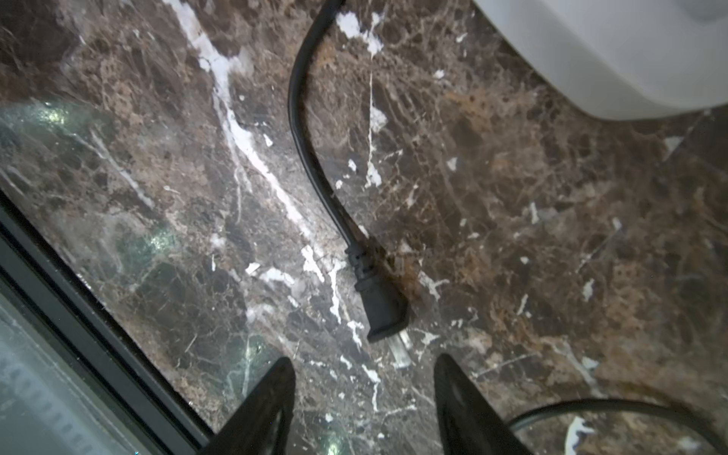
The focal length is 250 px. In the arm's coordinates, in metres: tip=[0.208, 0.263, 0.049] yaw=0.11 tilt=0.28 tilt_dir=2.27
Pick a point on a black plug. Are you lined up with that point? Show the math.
Black plug: at (382, 299)
Going straight down, the gripper lands at: (369, 348)
Error right in the picture ≈ 0.005 m
Error up in the picture ≈ 0.018 m
Picture right, in the arm's axes = (cos(yaw), sin(yaw)) = (cos(0.11), sin(0.11)) = (0.994, 0.110)
Picture up, in the arm's axes = (-sin(yaw), cos(yaw)) = (-0.110, 0.994)
Move = error right × picture right + error up × picture up = 0.005 × (0.994, 0.110) + 0.018 × (-0.110, 0.994) = (0.003, 0.018) m
Target = tip + move = (0.208, 0.263) + (0.003, 0.018) = (0.211, 0.281) m
Length of the move = √(0.003² + 0.018²) = 0.018 m
Lined up (within 0.02 m)? 0.018 < 0.02, so yes
